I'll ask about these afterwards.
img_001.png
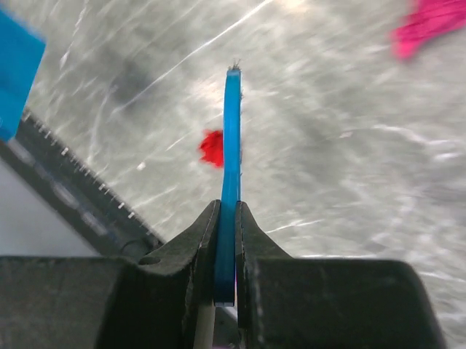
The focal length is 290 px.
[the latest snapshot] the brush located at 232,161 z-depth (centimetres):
15
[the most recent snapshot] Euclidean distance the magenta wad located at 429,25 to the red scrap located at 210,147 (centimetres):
23
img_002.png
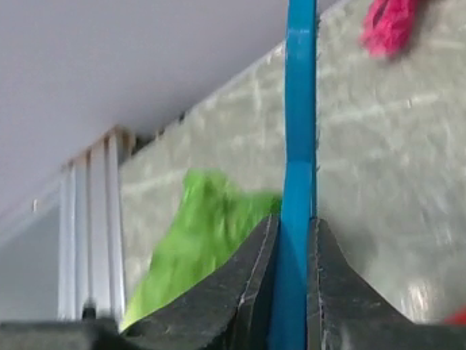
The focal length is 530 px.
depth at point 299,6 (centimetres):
16
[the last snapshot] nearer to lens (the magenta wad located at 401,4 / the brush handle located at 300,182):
brush handle
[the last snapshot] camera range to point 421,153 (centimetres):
34
